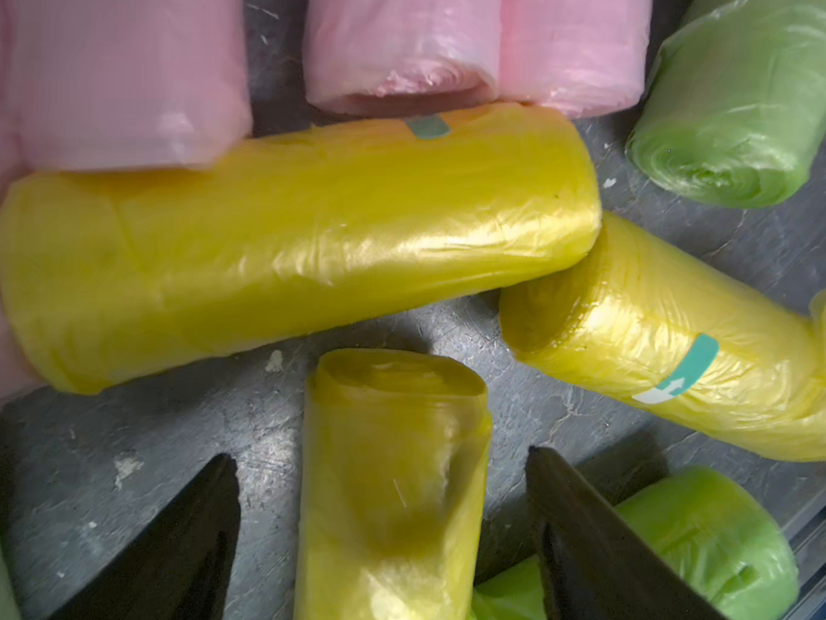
If the gripper sweeps from the far left of the camera view to the far right, does it pass the yellow roll located at (619, 325) after or before passing its current position? -> after
A person stands across from the camera looking straight at it. To that person, is the green roll located at (755, 65) on the left or right side of the yellow roll located at (619, 325)? -> left
From the camera's view, to sweep the green roll located at (755, 65) away from the gripper, do you sweep to the right? -> yes
